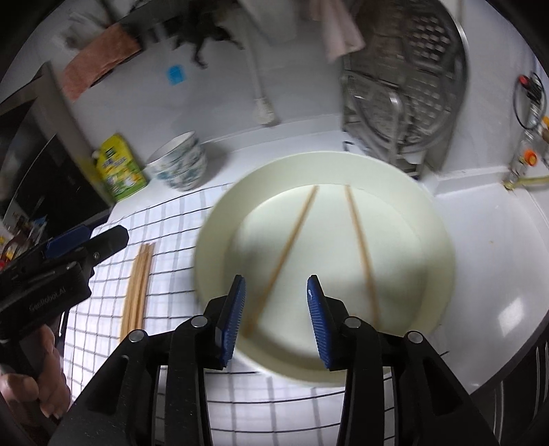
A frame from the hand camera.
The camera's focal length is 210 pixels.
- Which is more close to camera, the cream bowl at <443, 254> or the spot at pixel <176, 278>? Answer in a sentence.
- Looking at the cream bowl at <443, 254> and the spot at pixel <176, 278>, what sits nearer the lens is the cream bowl at <443, 254>.
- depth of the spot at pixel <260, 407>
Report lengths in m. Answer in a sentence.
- The spot at pixel <260, 407> has a depth from the camera of 0.176 metres.
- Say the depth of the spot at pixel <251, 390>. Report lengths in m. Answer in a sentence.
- In this image, the depth of the spot at pixel <251, 390> is roughly 0.191 metres.
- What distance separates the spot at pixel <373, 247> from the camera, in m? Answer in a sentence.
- Relative to the camera, the spot at pixel <373, 247> sits at a depth of 0.243 metres.
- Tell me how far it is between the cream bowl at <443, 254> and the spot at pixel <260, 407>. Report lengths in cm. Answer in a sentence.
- The Euclidean distance from the cream bowl at <443, 254> to the spot at pixel <260, 407> measures 26.4 centimetres.
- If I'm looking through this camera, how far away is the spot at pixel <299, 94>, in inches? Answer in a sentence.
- The spot at pixel <299, 94> is at a depth of 15.6 inches.
